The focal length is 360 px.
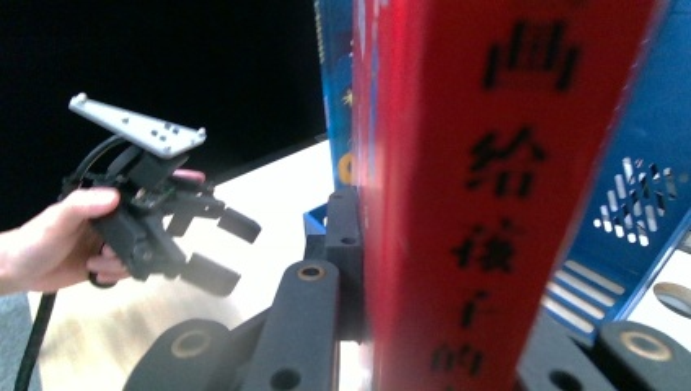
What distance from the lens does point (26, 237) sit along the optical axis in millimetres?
256

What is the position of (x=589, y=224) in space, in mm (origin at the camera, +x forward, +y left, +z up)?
(386, -268, -32)

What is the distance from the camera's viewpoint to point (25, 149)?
0.671 m

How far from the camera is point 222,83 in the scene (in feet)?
2.759

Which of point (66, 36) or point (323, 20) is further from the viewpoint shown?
point (66, 36)

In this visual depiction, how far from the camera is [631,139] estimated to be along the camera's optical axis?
1.072ft

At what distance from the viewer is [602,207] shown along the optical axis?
1.210 ft

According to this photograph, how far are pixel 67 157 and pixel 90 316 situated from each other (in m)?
0.497

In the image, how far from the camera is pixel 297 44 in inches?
35.64

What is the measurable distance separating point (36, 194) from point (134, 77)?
1.005 feet

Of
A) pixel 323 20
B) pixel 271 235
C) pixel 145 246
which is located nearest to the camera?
pixel 145 246

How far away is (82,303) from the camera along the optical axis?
388mm

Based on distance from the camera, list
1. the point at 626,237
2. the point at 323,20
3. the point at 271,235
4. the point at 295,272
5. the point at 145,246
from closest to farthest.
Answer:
the point at 295,272 < the point at 145,246 < the point at 323,20 < the point at 626,237 < the point at 271,235

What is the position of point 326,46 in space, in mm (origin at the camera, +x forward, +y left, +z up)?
(295, 15, 124)

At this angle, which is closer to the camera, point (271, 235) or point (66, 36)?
point (271, 235)

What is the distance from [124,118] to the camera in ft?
0.857

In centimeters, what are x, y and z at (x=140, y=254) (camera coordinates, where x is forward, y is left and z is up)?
(24.1, 14.0, -4.1)

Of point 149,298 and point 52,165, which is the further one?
point 52,165

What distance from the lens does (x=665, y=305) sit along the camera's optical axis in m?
0.373

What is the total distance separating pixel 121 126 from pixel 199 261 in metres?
0.113

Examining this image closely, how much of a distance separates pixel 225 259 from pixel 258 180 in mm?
182

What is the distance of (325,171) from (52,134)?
55.0cm

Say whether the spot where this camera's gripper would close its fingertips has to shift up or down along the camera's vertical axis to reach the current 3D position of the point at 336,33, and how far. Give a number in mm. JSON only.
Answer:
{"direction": "up", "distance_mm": 141}

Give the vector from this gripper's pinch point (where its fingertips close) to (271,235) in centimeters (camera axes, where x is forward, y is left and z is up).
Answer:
(35.9, 10.6, -4.8)

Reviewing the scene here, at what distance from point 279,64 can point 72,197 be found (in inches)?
29.09

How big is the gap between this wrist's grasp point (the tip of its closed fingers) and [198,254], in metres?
0.196

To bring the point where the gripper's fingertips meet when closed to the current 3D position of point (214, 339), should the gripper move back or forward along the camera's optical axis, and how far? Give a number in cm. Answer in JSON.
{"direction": "back", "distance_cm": 5.4}
